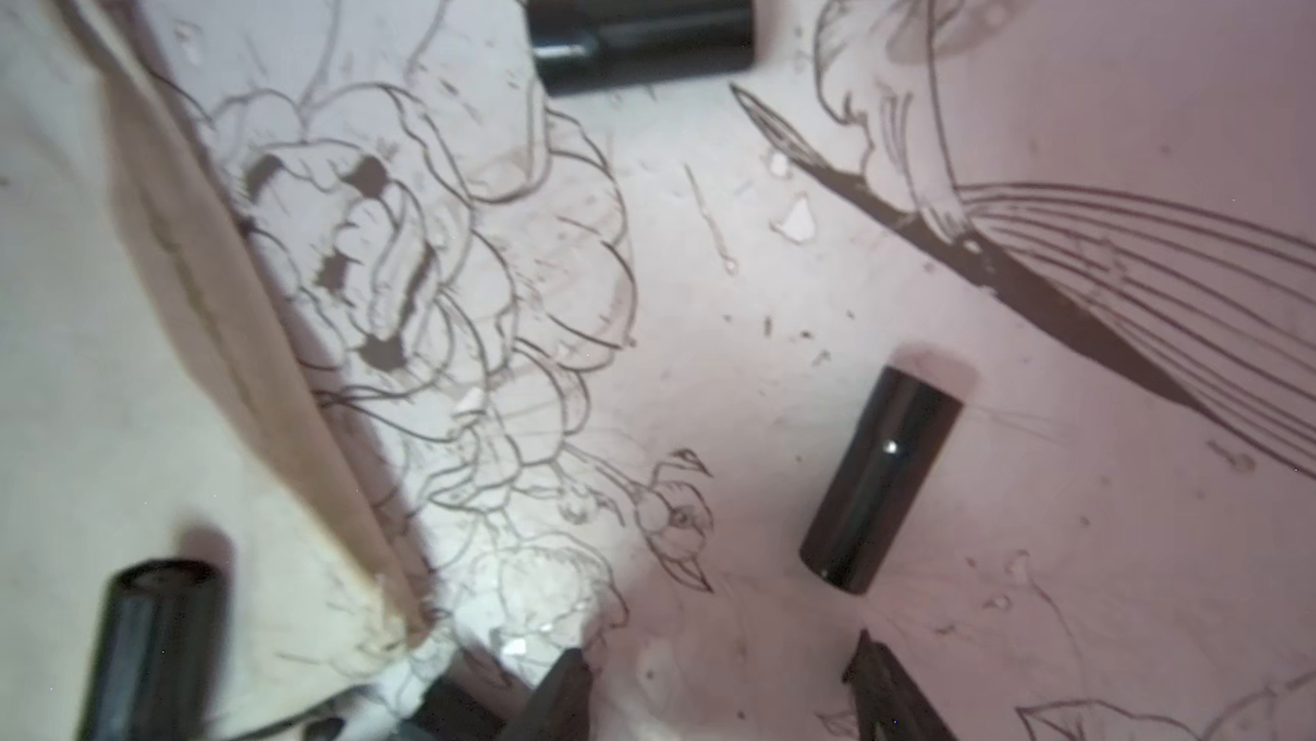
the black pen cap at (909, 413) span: 3.6 centimeters
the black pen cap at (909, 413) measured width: 1.3 centimeters
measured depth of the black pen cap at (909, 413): 8.6 centimeters
